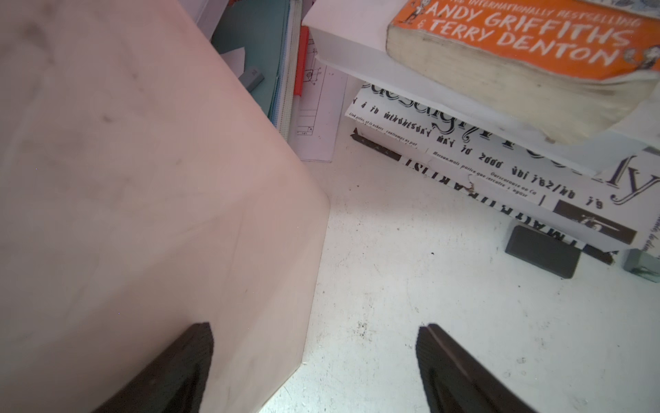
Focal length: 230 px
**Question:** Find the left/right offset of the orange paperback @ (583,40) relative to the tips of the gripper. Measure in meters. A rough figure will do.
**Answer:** right by 0.13 meters

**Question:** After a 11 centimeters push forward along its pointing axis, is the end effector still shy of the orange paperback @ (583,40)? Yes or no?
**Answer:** no

